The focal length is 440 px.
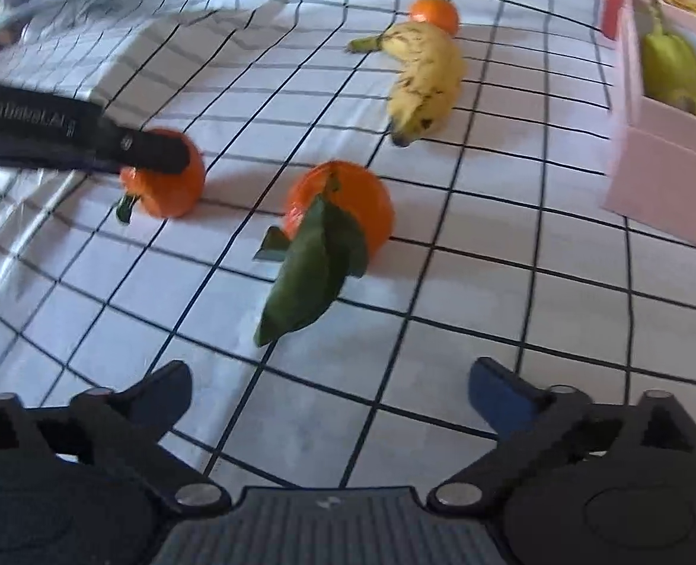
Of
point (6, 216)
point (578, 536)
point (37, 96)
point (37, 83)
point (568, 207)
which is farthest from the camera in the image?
point (37, 83)

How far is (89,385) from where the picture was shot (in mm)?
177

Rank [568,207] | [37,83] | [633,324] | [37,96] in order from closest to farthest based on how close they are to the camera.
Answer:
[37,96]
[633,324]
[568,207]
[37,83]

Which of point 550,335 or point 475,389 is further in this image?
point 550,335

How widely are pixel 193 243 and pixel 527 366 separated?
169mm

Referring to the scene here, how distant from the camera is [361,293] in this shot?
0.190 meters

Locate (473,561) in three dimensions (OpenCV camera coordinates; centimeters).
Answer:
(1.6, 3.6, 4.7)

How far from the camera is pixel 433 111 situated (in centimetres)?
22.6

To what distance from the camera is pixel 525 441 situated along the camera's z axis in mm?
72

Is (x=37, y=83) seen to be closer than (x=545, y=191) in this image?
No

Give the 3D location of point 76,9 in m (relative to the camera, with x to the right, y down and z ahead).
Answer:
(-0.399, -0.400, 0.470)

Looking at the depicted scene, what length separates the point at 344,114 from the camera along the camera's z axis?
0.890ft

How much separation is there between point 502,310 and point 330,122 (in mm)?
163

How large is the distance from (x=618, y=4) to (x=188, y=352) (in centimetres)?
43.5

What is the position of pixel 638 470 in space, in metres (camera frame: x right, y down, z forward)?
(0.049, 0.032, 0.058)

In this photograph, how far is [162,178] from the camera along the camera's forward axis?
7.84 inches

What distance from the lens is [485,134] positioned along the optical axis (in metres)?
0.245

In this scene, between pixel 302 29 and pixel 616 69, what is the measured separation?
0.283 m

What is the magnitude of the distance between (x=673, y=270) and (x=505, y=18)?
28.6 cm

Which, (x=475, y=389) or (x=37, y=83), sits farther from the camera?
(x=37, y=83)

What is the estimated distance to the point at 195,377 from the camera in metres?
0.175

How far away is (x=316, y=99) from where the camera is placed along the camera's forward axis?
0.942ft

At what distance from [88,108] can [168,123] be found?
0.184 meters
